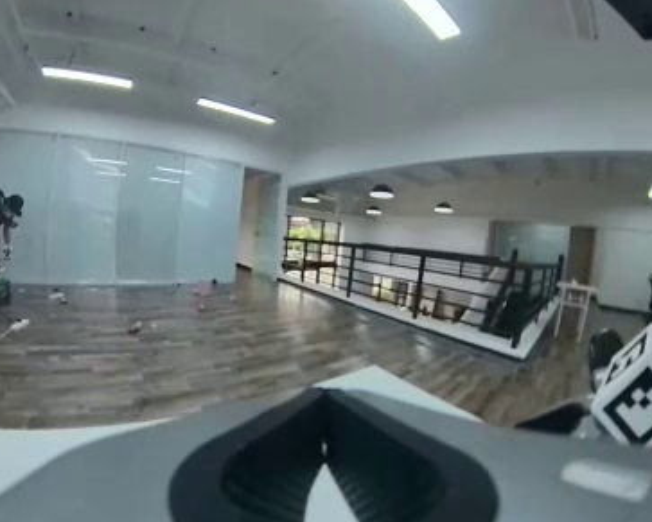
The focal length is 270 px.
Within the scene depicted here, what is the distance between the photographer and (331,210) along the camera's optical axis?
207.89 inches

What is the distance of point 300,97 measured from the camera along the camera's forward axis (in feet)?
13.403

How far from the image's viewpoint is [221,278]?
4650 millimetres

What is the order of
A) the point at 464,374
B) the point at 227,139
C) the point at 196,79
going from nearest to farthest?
the point at 464,374 < the point at 196,79 < the point at 227,139

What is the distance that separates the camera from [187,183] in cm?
407.0

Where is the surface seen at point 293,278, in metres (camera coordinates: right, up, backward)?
(-0.623, -0.347, -5.215)

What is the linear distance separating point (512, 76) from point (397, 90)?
1.511m

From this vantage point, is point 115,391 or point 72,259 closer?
point 115,391

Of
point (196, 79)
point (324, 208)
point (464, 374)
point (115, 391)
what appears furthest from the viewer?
point (324, 208)

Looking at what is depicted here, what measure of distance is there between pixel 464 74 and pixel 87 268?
218.87 inches

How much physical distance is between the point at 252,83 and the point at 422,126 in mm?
2581

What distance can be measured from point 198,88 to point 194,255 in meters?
2.778

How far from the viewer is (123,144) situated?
3340 mm

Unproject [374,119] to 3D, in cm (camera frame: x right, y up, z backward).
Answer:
(69.9, 203.7, -363.6)

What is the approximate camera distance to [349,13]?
2354mm

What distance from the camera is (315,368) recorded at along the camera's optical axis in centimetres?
199.0

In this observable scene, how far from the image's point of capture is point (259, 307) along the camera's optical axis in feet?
11.152

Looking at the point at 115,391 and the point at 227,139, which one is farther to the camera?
the point at 227,139

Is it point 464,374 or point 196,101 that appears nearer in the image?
point 464,374

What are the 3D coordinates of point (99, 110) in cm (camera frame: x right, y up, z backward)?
(-331.3, 224.3, -301.3)

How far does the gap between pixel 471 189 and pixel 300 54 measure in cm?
367.7

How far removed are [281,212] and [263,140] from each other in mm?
1414

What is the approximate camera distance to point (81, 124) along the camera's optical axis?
2.892 m
